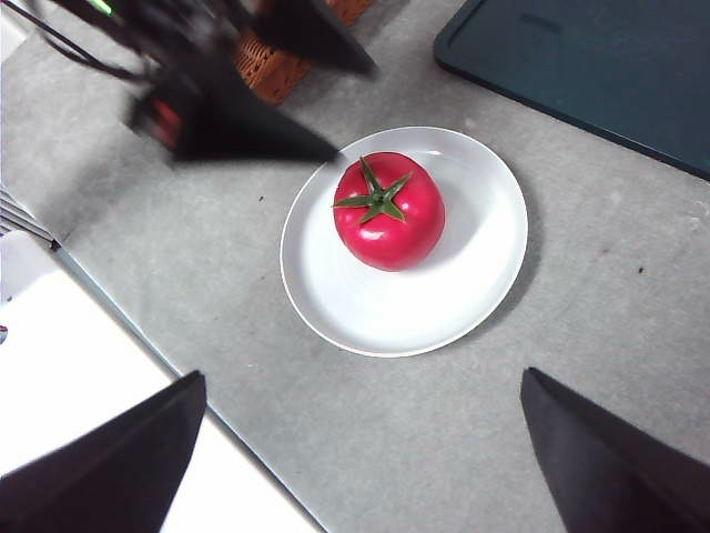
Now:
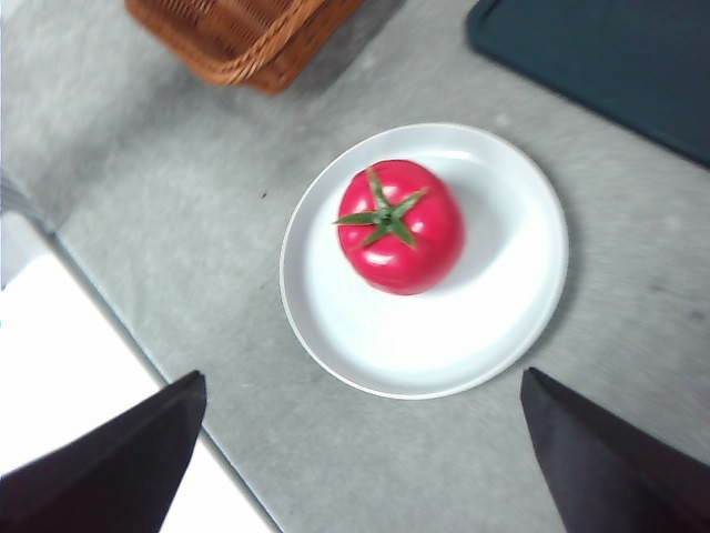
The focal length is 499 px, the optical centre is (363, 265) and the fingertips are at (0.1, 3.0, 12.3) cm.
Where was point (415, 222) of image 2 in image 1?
[404, 203]
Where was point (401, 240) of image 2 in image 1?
[392, 217]
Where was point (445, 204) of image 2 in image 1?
[428, 187]
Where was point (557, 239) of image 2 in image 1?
[522, 216]
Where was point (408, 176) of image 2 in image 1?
[396, 163]
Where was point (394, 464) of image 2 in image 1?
[390, 419]
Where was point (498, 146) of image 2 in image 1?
[468, 143]
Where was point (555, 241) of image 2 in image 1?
[520, 218]
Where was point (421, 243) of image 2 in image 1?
[409, 220]
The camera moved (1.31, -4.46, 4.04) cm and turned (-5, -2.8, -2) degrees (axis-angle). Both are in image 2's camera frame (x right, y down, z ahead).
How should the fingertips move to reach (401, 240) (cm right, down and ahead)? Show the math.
Match in image 1: (392, 217)
Lens distortion: small
Corrected for the turn = (392, 217) rotated by (5, 2.8, 2) degrees = (420, 174)
Parallax in y = 174 − 240 = -66 px
Pixels from centre = 174 − 265 = -91 px
Depth = (focal length × move down − pixels from centre × move ahead) / parallax = (499 × (-4.46) − (-91) × 4.04) / (-66) = (-2225.54 − (-367.64)) / (-66) = -1857.9 / (-66) = 28.2 cm
Right of the camera = (x − centre x) × depth / focal length = (401 − 363) × 28.2 / 499 = 2.1 cm
Down from the camera = (y − centre y) × depth / focal length = (240 − 265) × 28.2 / 499 = -1.4 cm
Offset = (right, down, depth) − fingertips = (2.1, -1.4, 28.2) − (0.1, 3.0, 12.3) = (2.0, -4.4, 15.9) cm
Between the fingers? no
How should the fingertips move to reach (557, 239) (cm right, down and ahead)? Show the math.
Match in image 1: (522, 216)
Lens distortion: small
Corrected for the turn = (522, 216) rotated by (5, 2.8, 2) degrees = (554, 177)
Parallax in y = 177 − 239 = -62 px
Pixels from centre = 177 − 265 = -88 px
Depth = (focal length × move down − pixels from centre × move ahead) / parallax = (499 × (-4.46) − (-88) × 4.04) / (-62) = (-2225.54 − (-355.52)) / (-62) = -1870.02 / (-62) = 30.2 cm
Right of the camera = (x − centre x) × depth / focal length = (557 − 363) × 30.2 / 499 = 11.7 cm
Down from the camera = (y − centre y) × depth / focal length = (239 − 265) × 30.2 / 499 = -1.6 cm
Offset = (right, down, depth) − fingertips = (11.7, -1.6, 30.2) − (0.1, 3.0, 12.3) = (11.6, -4.6, 17.9) cm
Between the fingers? no
